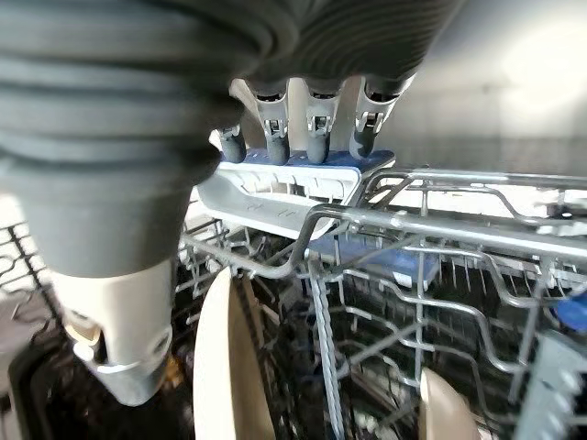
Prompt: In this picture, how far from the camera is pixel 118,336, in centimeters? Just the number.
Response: 6.5

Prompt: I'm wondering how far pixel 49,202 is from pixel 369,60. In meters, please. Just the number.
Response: 0.079

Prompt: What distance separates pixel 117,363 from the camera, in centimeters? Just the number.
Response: 7.0

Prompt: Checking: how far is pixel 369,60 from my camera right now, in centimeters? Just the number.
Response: 7.7

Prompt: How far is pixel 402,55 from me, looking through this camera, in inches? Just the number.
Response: 3.0

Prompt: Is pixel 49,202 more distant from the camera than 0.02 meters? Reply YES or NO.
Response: YES

